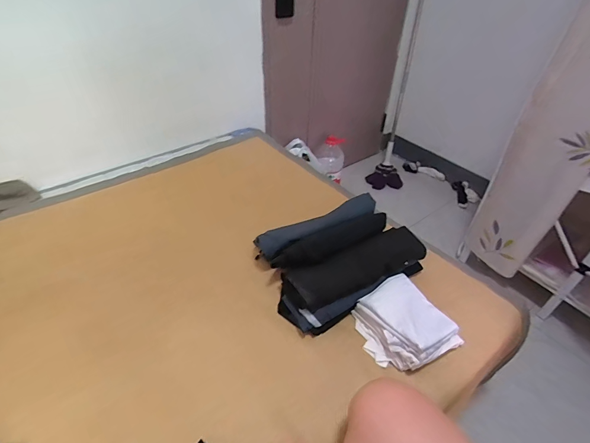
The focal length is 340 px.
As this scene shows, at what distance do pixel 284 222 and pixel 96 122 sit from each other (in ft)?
2.582

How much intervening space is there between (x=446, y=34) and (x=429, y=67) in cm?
15.3

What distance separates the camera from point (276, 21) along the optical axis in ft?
4.000

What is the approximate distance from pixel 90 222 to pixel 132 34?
0.641 meters

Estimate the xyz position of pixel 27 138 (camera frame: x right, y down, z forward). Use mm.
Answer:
(-843, -260, 1066)

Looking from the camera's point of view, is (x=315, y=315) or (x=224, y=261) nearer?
(x=315, y=315)

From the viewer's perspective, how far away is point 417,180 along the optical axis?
5.819 ft

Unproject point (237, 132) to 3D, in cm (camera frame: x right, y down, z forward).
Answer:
(-23.1, -36.0, 136.6)

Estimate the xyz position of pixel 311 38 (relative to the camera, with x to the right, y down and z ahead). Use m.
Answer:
(0.068, -0.737, 1.364)

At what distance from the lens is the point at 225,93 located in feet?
4.271

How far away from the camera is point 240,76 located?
50.43 inches

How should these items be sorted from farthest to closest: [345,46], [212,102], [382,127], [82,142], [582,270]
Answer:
[382,127], [345,46], [212,102], [82,142], [582,270]

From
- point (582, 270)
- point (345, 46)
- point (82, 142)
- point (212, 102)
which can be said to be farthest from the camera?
point (345, 46)

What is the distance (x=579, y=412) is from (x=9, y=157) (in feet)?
6.132

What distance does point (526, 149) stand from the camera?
1.044 metres

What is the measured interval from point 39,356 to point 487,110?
1.543 m

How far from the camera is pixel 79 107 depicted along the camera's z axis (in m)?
1.127

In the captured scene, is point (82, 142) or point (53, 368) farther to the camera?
point (82, 142)

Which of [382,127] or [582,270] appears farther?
[382,127]

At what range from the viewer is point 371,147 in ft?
6.026

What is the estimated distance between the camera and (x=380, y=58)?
1.680 m

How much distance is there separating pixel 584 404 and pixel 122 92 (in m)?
1.775

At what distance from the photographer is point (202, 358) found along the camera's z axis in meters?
0.693
